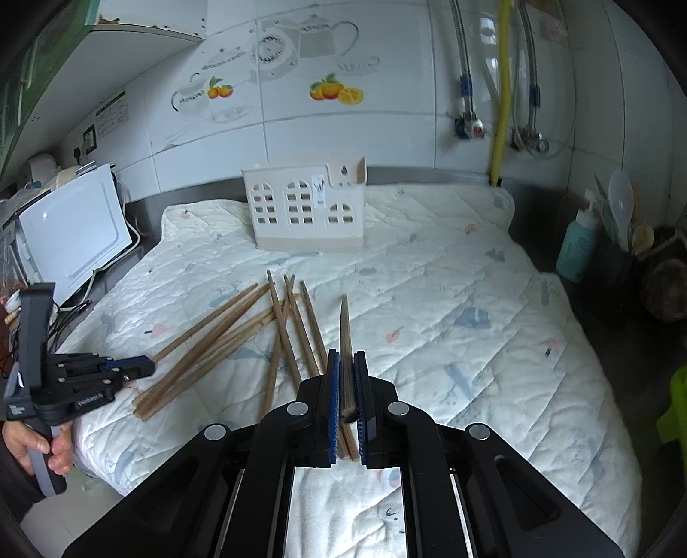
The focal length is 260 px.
Query: distance from camera to point (406, 433)?
[A] 3 in [B] 4 in [C] 6 in
Result: [A]
Query: Distance of point (369, 438) from the lens? No need to be exact.
Result: 3 in
Query: Is point (214, 441) more than 2 in from where the picture was taken?
[A] No [B] Yes
Result: [B]
Query: How far would I have to move to get from point (369, 438) to point (214, 441) in a straight line? No need to be exact.
Result: 2 in
Query: What's the distance to point (376, 363) from the camera position?
[A] 9 in [B] 5 in
Result: [A]
Query: Compare the depth of point (458, 144) and point (141, 305); which is closer to the camera?
[A] point (141, 305) [B] point (458, 144)
Result: [A]
Query: Tell me how far into the scene point (355, 192) sits, measured from the camera.
[A] 8 in [B] 27 in [C] 4 in [D] 14 in
Result: [D]
Query: Can you measure point (406, 433) to point (141, 305)?
[A] 50 in [B] 10 in [C] 17 in [D] 29 in
Result: [C]
